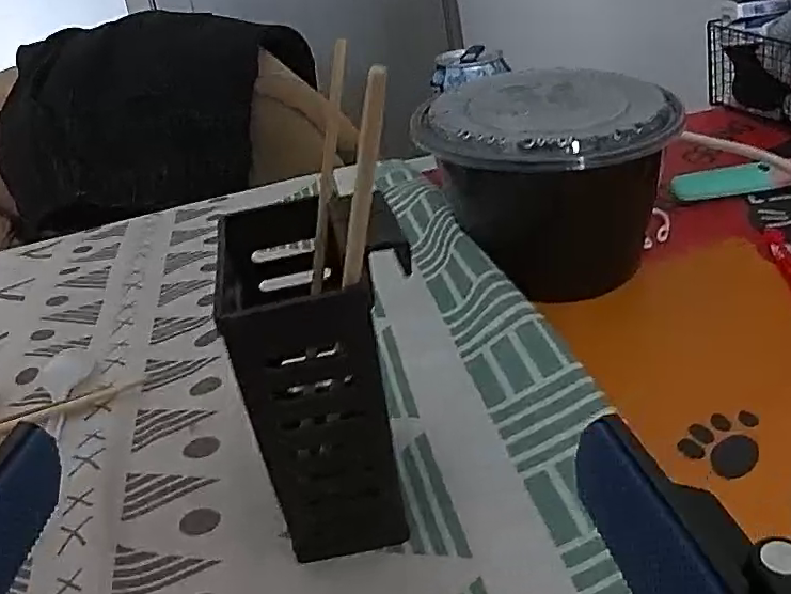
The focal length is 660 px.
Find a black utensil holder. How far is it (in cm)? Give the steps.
Pixel: (305, 358)
Endpoints: (241, 394), (379, 366)
Apparent span = √((379 − 241)² + (394 − 366)²) = 141 px
Real span ≈ 4.4 cm
Distance from the camera = focal length × real span / apparent span = 660 × 4.4 / 141 = 20.6 cm
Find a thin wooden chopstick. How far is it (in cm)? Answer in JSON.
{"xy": [353, 261], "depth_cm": 18.5}
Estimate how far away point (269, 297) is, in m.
0.245
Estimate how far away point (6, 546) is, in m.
0.084
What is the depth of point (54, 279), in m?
0.505
